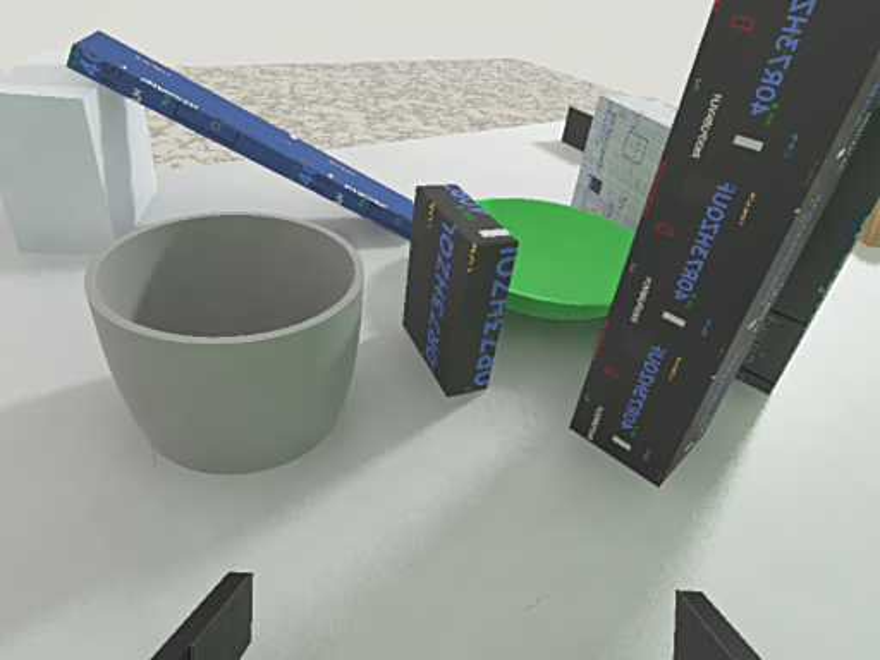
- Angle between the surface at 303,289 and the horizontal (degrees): 85
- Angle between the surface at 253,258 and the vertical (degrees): 2
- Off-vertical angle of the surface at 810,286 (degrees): 15
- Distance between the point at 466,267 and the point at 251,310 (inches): 4
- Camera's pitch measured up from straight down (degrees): 55
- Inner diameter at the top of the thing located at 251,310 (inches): 3
